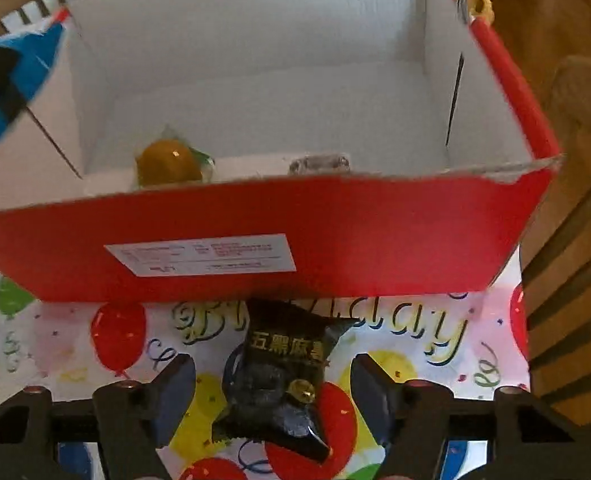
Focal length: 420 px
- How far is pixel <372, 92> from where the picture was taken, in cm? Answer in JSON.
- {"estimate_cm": 29.1}
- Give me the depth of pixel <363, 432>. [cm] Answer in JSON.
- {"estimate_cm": 17.9}
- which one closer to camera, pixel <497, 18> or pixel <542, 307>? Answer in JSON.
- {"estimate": "pixel <542, 307>"}
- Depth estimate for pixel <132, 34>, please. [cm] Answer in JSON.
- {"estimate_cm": 28.6}
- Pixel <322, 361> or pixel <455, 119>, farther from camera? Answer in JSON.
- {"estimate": "pixel <455, 119>"}
